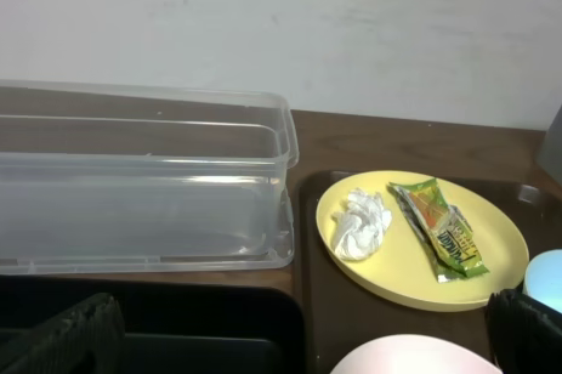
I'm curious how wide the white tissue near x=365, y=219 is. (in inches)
It's about 1.8 inches across.
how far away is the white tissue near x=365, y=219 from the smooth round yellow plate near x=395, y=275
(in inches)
Straight line: 2.1 inches.
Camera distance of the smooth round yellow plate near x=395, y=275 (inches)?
It's 12.6 inches away.
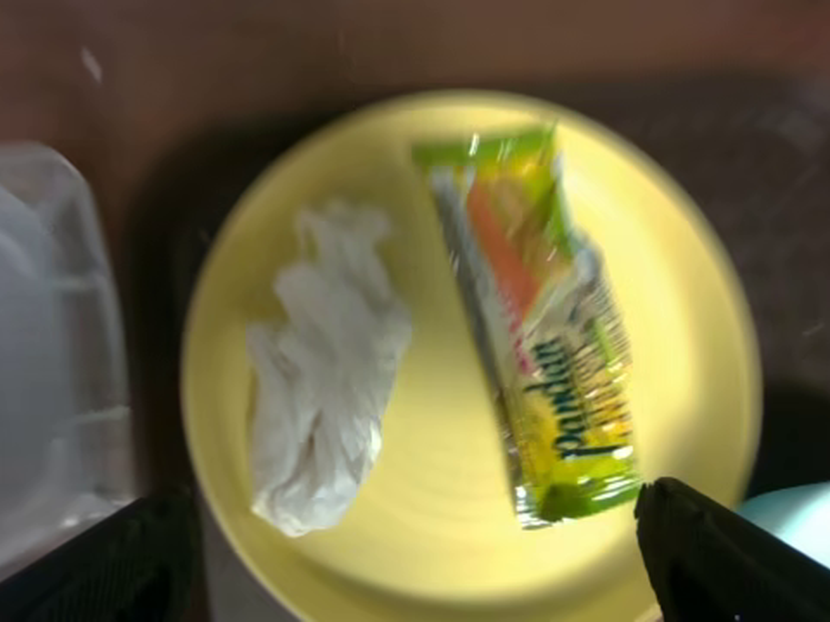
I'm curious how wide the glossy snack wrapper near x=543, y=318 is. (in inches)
It's about 1.9 inches across.
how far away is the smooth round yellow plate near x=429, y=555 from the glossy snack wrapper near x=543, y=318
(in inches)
Straight line: 3.4 inches.
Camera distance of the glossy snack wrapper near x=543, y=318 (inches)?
It's 7.5 inches away.
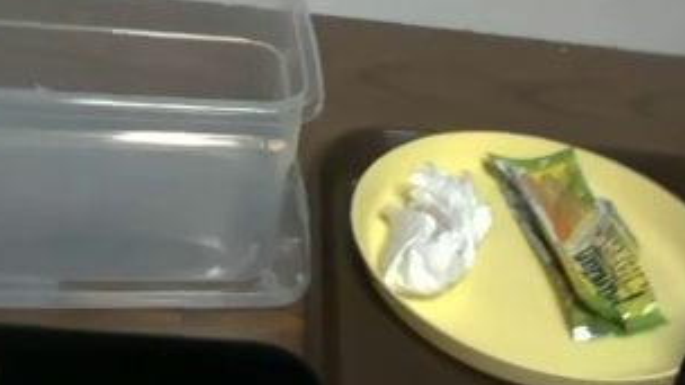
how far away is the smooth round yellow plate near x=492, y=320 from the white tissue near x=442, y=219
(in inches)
Straight line: 2.1 inches.
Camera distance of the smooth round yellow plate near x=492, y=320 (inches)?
It's 12.8 inches away.
